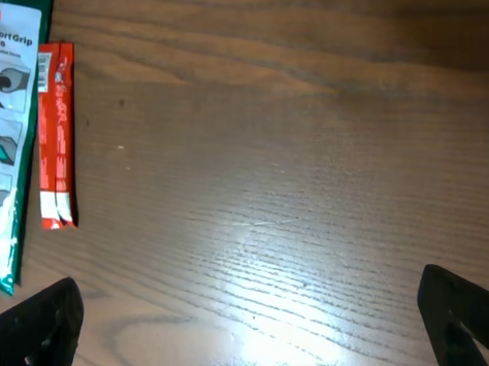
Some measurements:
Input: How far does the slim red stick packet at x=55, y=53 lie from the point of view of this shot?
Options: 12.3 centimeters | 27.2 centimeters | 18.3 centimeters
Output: 27.2 centimeters
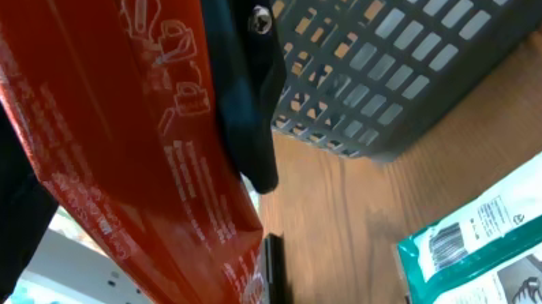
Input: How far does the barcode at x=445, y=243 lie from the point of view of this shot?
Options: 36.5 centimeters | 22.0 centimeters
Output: 36.5 centimeters
